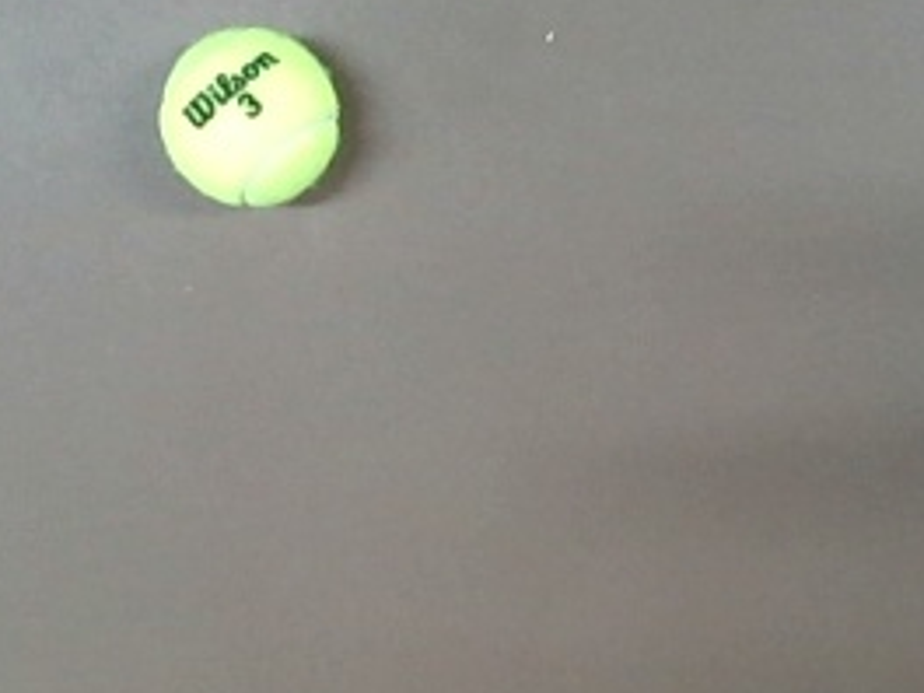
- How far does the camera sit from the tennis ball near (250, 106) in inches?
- From the viewpoint of this photo, the tennis ball near (250, 106) is 19.6 inches away.
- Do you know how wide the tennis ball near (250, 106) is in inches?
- A gripper closing on the tennis ball near (250, 106) needs an opening of about 2.6 inches.
